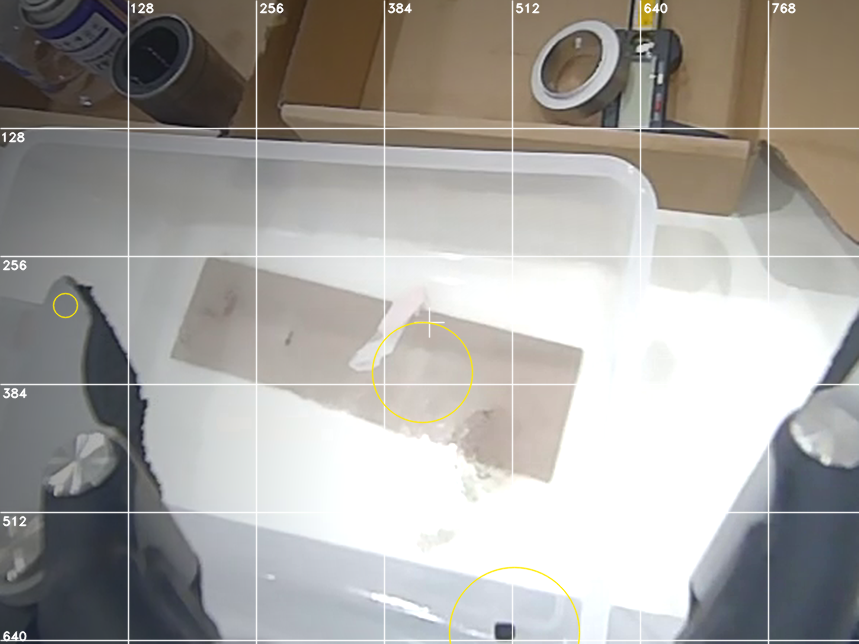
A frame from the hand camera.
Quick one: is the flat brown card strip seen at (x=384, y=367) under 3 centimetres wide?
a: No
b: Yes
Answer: a
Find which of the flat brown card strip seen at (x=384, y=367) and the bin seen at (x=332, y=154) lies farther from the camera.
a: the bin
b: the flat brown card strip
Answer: b
